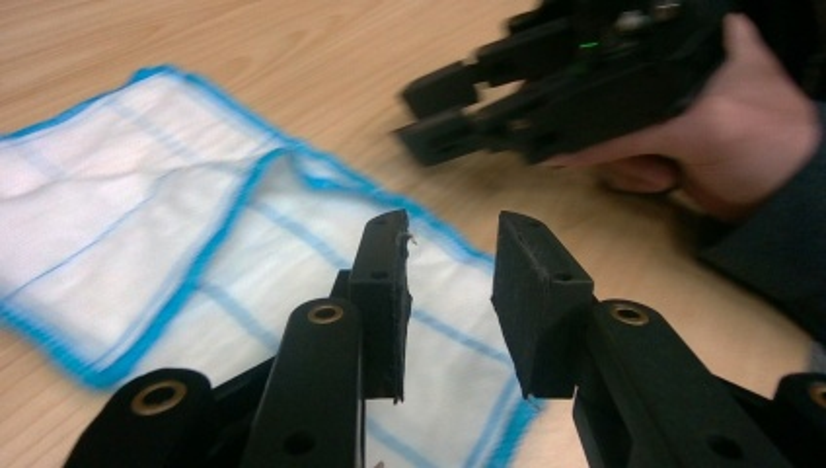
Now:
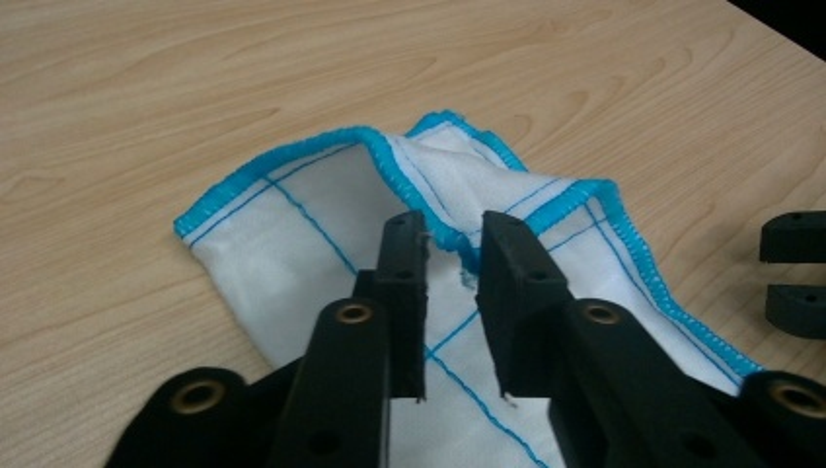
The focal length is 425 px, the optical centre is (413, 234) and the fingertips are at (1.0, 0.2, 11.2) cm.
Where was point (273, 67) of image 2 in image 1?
out of view
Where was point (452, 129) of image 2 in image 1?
[160, 79]
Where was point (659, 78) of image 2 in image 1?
[375, 11]
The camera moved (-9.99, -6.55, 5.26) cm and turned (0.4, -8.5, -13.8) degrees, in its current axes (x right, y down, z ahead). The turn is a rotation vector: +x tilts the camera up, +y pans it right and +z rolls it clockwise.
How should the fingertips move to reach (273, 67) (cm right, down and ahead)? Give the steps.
In image 1: out of view, so can't triangulate
Depth ~ 22.3 cm
Right of the camera = (x - centre x) * depth / focal length = (273 - 413) * 22.3 / 425 = -7.3 cm
Down from the camera = (y - centre y) * depth / focal length = (67 - 234) * 22.3 / 425 = -8.8 cm
From the fingertips = (right, down, depth) - fingertips = (-7.3, -8.8, 22.3) - (1.0, 0.2, 11.2) = (-8.3, -9.0, 11.1) cm
If I closed now, would that point be between the fingertips? no
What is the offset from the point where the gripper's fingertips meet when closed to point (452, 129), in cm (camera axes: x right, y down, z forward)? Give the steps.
In image 1: (160, 79)
Lens distortion: small
Corrected for the turn = (160, 79) rotated by (-0.4, 8.5, 13.8) degrees = (279, 48)
Parallax in x = 279 - 452 = -173 px
Pixels from centre = 279 - 413 = -134 px
Depth = (focal length * move right - pixels from centre * move ahead) / parallax = (425 * (-9.99) - (-134) * 5.26) / (-173) = (-4245.75 - (-704.84)) / (-173) = -3540.91 / (-173) = 20.5 cm
Right of the camera = (x - centre x) * depth / focal length = (452 - 413) * 20.5 / 425 = 1.9 cm
Down from the camera = (y - centre y) * depth / focal length = (129 - 234) * 20.5 / 425 = -5.1 cm
From the fingertips = (right, down, depth) - fingertips = (1.9, -5.1, 20.5) - (1.0, 0.2, 11.2) = (0.9, -5.3, 9.3) cm
If I closed now, would that point be between the fingertips? no
